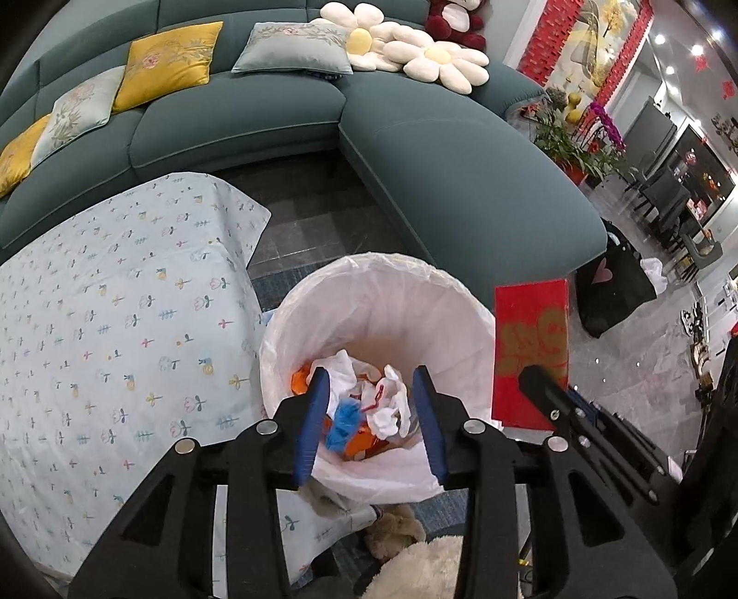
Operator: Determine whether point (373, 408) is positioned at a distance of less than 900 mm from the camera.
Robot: Yep
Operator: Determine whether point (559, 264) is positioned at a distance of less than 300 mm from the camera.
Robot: Nope
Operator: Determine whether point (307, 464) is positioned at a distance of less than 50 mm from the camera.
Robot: Nope
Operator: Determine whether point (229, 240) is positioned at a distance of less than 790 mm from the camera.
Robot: Yep
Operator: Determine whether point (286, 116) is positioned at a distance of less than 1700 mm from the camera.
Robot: Yep
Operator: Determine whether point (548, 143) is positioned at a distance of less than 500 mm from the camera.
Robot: Nope
